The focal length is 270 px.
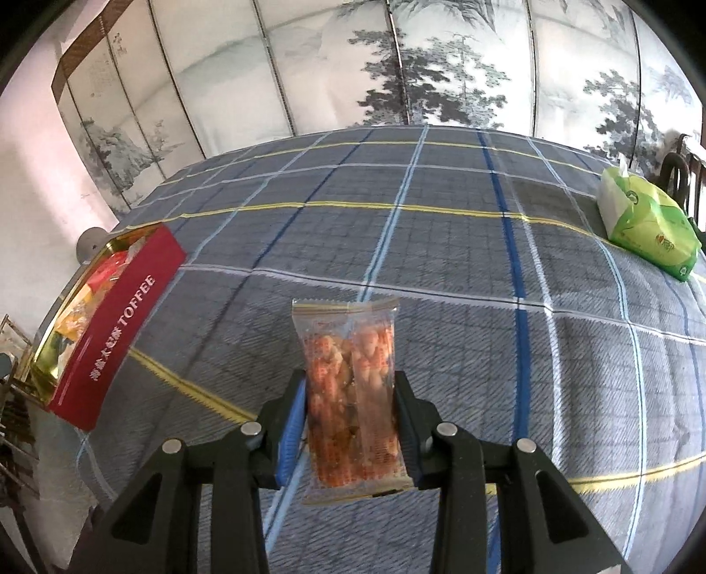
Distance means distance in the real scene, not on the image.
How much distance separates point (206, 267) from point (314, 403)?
20.8 centimetres

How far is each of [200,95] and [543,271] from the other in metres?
1.396

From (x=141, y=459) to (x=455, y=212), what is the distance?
0.323 meters

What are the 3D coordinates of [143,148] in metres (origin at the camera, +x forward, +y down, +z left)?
(1.100, -0.966, 1.265)

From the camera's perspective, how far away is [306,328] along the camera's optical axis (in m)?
0.122

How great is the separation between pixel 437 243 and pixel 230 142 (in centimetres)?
126.0

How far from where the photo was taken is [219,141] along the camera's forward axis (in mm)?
1023

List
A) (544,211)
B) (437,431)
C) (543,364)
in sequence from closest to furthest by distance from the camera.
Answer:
(437,431) → (543,364) → (544,211)

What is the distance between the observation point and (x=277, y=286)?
20.4cm

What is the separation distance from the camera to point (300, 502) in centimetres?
10.4

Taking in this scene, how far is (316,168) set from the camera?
0.359 metres

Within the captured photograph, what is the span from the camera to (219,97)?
833mm

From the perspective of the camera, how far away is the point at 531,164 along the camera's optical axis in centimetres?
28.4

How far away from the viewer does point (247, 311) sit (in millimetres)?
193

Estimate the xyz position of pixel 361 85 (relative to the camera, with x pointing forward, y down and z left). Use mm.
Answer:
(734, -782, -47)

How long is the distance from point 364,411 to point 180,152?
5.287 ft

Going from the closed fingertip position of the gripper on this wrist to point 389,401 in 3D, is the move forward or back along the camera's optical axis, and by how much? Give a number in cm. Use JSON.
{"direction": "back", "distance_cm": 2.7}

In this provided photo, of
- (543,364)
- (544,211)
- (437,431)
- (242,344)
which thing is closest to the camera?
(437,431)

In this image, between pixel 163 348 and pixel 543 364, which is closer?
pixel 543 364

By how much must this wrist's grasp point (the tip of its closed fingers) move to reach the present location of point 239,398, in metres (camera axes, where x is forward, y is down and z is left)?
(0.018, 0.019, 0.066)

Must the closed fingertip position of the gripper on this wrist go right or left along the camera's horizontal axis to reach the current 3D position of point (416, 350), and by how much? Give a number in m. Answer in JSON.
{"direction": "right", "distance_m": 0.038}

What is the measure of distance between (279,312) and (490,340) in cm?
13.9

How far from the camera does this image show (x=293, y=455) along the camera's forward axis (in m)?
0.078

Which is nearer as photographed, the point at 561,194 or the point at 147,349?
the point at 147,349

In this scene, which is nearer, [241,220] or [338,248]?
[338,248]

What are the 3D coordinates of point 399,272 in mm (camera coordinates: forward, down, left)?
(190, -23, -37)

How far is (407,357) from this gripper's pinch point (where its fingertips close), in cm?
3.7
